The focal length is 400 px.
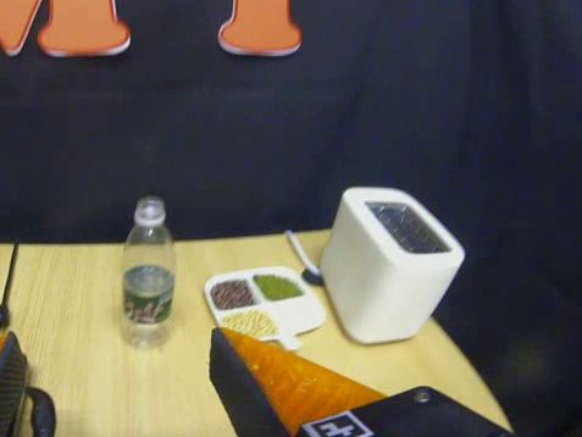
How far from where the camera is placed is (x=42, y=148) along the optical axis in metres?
0.52

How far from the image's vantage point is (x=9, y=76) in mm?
435

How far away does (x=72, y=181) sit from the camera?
0.58 meters

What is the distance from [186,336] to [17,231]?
1.299 feet

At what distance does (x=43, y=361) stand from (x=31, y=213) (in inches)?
13.59

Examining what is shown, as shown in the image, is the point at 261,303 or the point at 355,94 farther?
the point at 355,94

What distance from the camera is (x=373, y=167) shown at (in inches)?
33.98

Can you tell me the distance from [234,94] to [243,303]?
388mm

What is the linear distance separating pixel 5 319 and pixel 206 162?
44.8 centimetres

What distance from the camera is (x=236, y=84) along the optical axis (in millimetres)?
631

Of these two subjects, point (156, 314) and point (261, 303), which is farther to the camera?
point (261, 303)

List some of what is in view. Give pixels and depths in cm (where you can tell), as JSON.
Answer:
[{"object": "white toaster", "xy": [391, 264], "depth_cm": 45.6}, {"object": "water bottle", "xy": [149, 276]}]

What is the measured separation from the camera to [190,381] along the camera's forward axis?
16.03 inches

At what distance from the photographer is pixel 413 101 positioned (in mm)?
831

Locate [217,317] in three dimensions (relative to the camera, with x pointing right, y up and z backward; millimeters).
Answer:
(-88, -149, -500)

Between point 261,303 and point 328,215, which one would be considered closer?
point 261,303

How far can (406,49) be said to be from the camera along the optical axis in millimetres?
764

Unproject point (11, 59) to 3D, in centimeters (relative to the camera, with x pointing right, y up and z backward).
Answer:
(-39.9, 27.6, -42.3)
